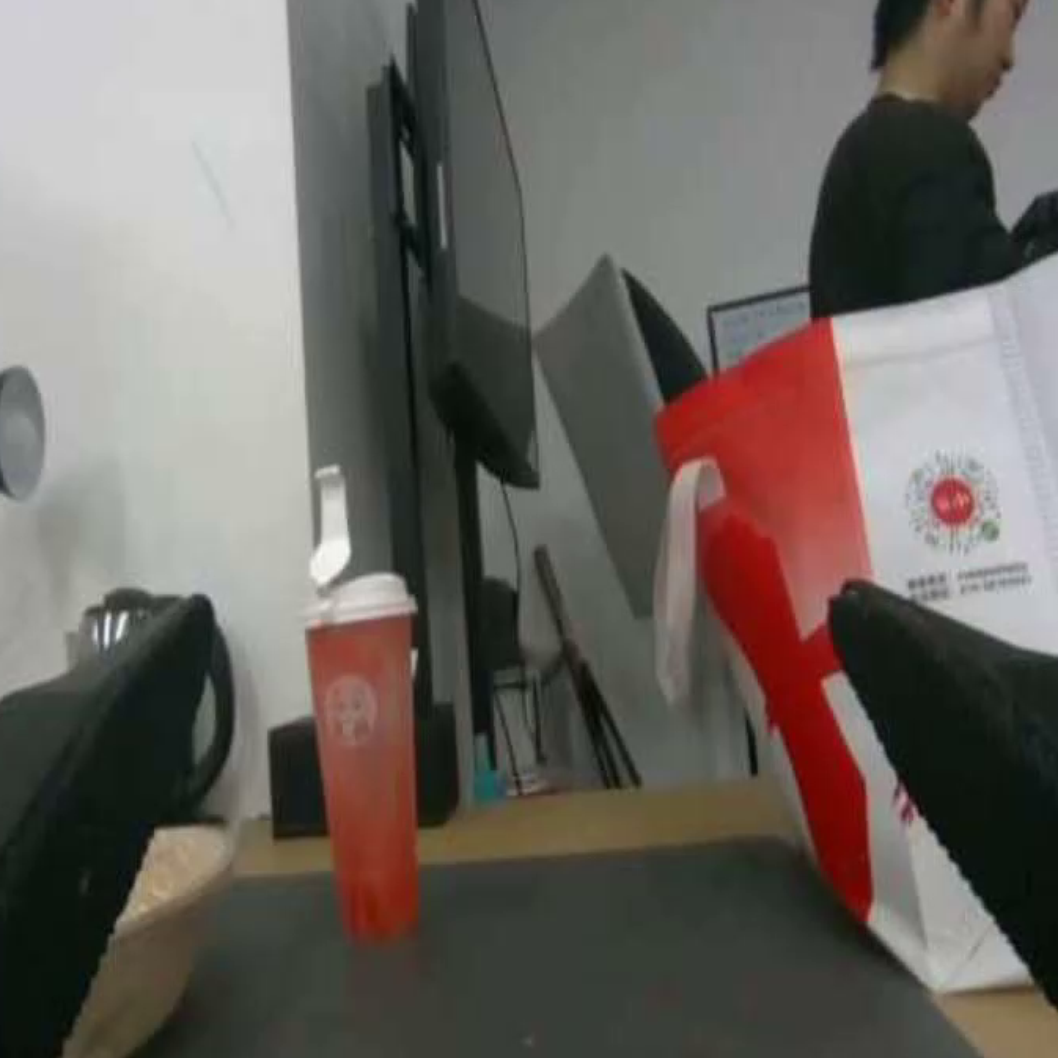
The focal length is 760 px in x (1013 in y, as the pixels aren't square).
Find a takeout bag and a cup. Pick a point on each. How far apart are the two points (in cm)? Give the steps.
Takeout bag: pixel (992, 450), depth ~ 42.2 cm
Cup: pixel (359, 631), depth ~ 53.5 cm
Difference across the image ~ 37.9 cm
Depth difference = 53.5 - 42.2 = 11.3 cm
Distance = sqrt(difference across the image**2 + depth difference**2) = sqrt(37.9**2 + 11.3**2) = 39.5 cm
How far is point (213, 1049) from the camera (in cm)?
41.4
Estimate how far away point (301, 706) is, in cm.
102.0
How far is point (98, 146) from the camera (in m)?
1.11
